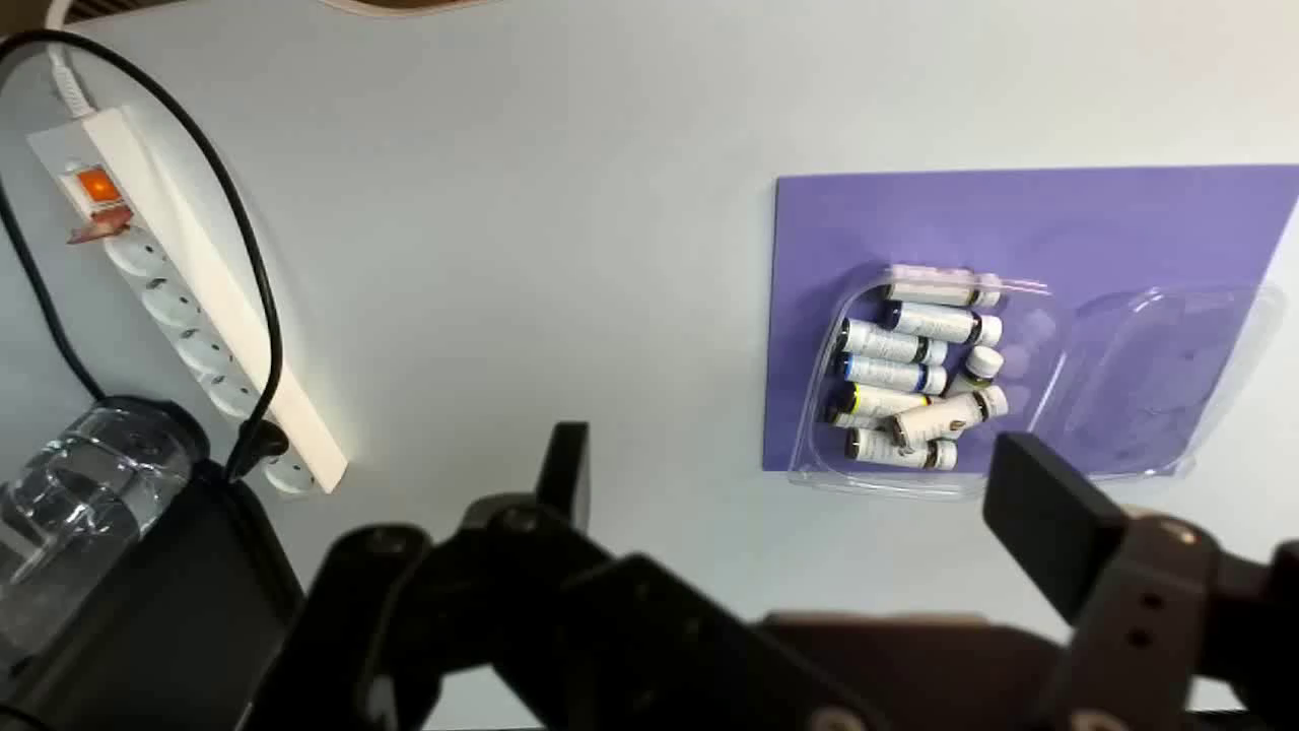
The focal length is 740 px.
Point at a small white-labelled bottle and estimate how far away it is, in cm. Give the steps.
Location: (868, 445)
Edges: (846, 443), (956, 457)
Apparent size = √((956 - 846)² + (457 - 443)²) = 111 px
Physical size ≈ 8.2 cm
Depth = focal length · physical size / apparent size = 740 · 8.2 / 111 = 54.7 cm
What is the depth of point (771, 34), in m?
0.437
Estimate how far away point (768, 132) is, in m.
0.469
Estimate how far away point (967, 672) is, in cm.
8.8
